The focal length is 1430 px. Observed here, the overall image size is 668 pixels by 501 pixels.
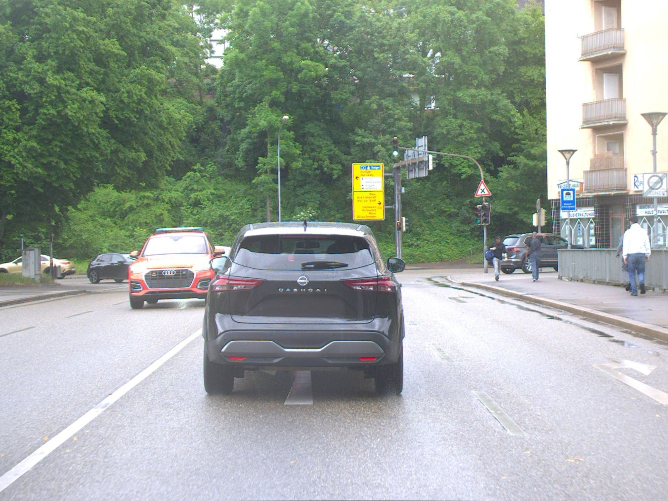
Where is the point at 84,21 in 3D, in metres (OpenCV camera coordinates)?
(-9.36, -8.51, 53.64)

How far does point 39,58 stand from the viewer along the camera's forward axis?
53502 millimetres

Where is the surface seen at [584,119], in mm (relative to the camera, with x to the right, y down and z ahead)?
(11026, -5745, 62903)

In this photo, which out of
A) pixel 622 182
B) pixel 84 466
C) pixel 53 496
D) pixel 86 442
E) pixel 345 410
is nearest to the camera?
pixel 53 496

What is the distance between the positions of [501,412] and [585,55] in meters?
52.5

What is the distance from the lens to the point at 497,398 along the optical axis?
42.5 ft

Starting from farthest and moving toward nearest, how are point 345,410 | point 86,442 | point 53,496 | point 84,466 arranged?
point 345,410 → point 86,442 → point 84,466 → point 53,496

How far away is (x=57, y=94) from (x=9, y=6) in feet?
12.5

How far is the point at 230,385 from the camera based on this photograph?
12191 mm

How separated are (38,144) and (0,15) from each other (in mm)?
5330

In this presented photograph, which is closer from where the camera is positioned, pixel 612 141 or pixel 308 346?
pixel 308 346

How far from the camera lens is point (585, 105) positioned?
62669 millimetres

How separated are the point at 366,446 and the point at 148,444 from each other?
1.58 meters

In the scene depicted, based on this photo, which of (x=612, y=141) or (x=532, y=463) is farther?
(x=612, y=141)

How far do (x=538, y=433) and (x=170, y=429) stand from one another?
2.79 metres

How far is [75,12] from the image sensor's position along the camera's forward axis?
175ft

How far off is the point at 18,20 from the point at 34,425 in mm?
45248

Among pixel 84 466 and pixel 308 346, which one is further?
pixel 308 346

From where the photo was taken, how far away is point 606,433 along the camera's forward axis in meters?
10.7

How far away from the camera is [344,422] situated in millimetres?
11532

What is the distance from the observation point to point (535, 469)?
29.6 ft

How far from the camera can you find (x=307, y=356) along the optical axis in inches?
476

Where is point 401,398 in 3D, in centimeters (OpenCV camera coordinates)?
(59, 127, 1239)
